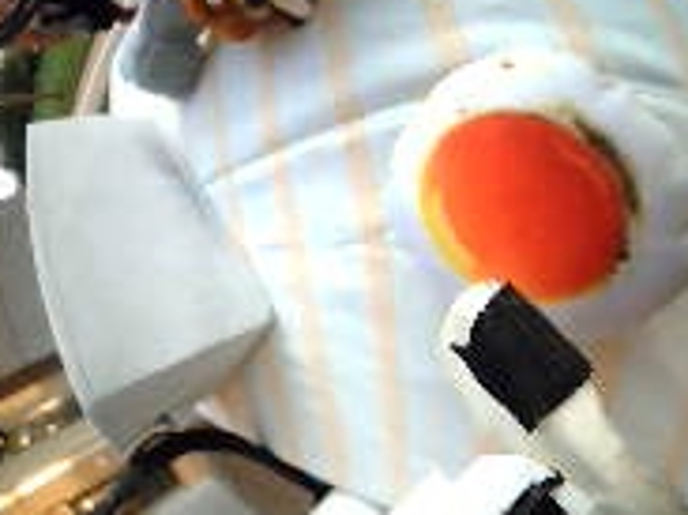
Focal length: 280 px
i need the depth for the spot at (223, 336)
0.190 metres
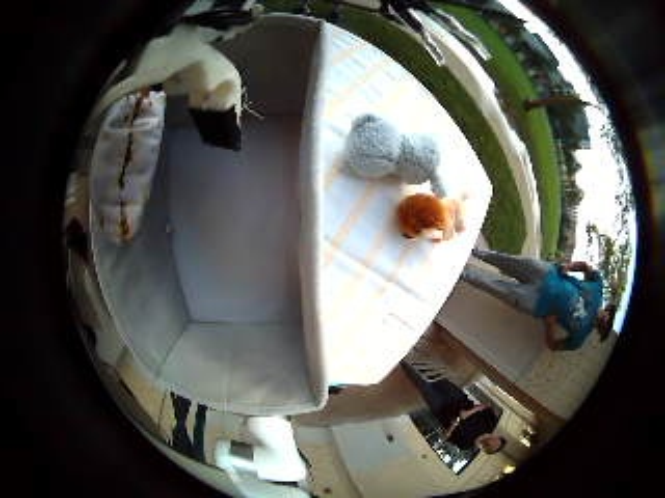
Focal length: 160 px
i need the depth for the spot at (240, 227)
0.185 metres
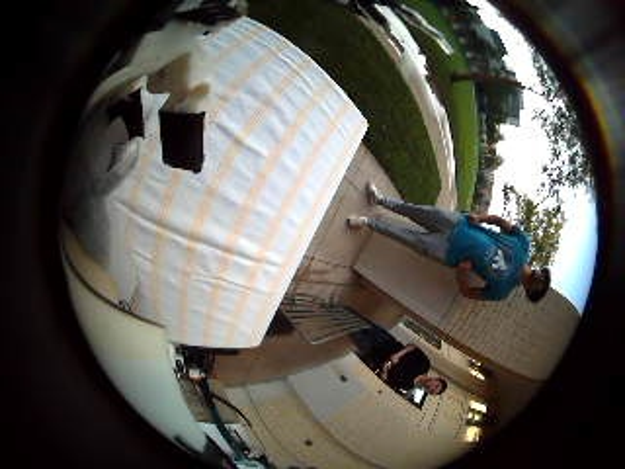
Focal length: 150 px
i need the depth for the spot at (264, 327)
0.319 metres
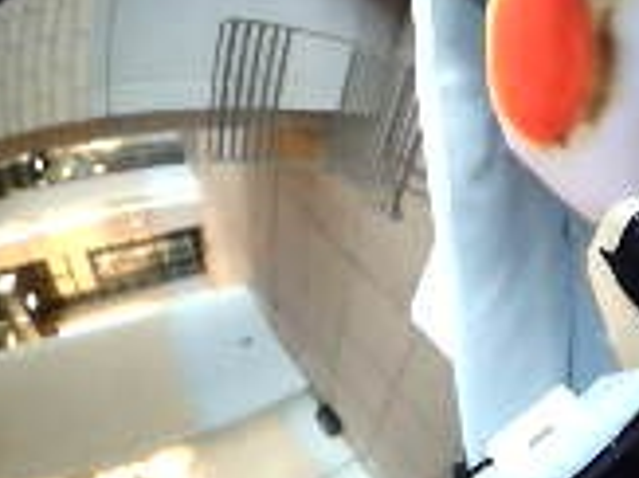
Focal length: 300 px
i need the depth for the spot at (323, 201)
2.061 metres
